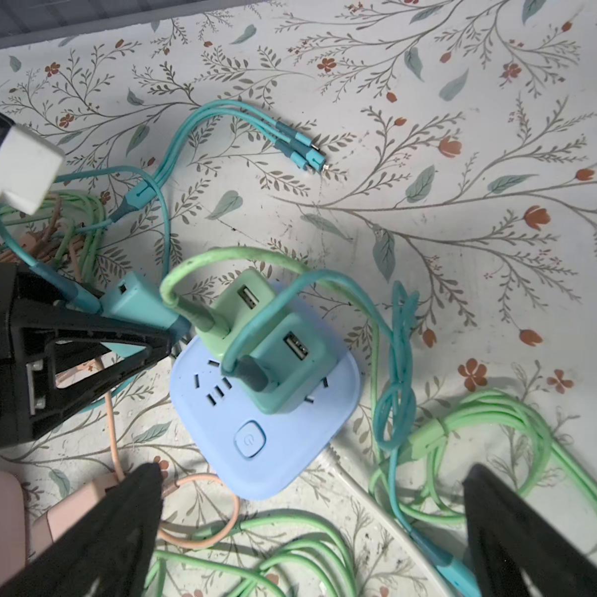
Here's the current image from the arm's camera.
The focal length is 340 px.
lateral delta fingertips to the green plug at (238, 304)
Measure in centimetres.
3.3 cm to the left.
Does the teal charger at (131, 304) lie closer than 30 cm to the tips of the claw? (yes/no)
Yes.
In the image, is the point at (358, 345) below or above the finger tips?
Above.
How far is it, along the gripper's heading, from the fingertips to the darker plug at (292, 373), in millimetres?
52 mm.
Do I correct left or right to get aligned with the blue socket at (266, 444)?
Left.
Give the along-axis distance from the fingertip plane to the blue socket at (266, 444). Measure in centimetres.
6.7 cm.
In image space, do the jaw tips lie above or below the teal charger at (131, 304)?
Below.
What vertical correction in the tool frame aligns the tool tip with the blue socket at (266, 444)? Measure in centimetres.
6.5 cm down.
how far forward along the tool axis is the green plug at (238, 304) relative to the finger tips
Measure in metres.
0.077 m.
